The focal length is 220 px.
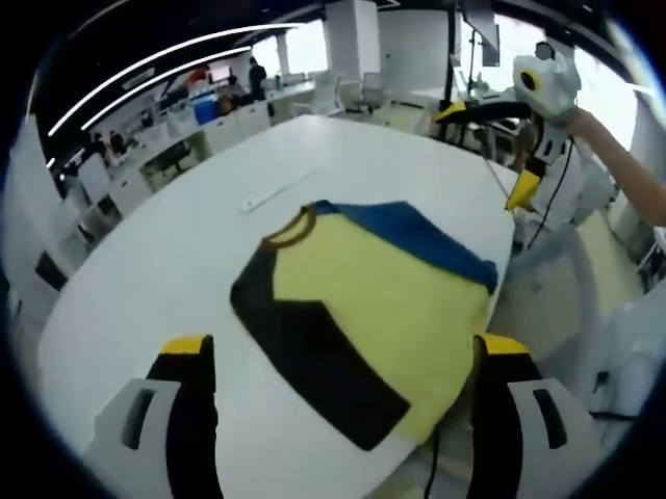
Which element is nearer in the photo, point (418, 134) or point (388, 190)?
point (388, 190)

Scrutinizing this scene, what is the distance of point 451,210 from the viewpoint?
18.57 inches

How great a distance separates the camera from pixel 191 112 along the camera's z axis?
1.57 meters

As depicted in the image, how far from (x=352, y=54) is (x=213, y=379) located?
15.498ft

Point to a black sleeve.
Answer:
(312, 364)

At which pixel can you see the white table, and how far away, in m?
(156, 281), 0.386 m

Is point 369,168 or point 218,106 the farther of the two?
point 218,106

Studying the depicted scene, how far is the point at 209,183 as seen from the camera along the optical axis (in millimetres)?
674

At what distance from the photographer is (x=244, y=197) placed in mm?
576

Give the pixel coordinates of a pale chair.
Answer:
(553, 281)

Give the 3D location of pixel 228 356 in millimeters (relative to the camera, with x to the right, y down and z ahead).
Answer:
(-178, 175, 280)

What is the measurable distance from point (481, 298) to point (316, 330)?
0.27m

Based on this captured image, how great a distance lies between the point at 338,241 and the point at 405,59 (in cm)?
513.5

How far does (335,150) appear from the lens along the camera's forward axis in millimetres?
734

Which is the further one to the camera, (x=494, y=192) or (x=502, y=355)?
(x=494, y=192)

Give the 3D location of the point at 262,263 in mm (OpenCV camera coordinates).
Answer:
(-151, 37, 401)

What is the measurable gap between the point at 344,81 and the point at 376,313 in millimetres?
3596

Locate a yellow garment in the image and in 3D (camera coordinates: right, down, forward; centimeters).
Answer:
(375,301), at (5.2, 9.0, 33.4)

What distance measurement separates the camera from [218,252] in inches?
17.17

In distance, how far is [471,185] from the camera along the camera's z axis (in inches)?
21.35

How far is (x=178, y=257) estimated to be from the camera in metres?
0.43

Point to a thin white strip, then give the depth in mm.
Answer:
[273, 191], 576 mm

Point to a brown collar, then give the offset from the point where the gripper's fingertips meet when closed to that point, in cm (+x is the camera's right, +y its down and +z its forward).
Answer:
(291,230), offset (-10.4, -8.0, 33.5)
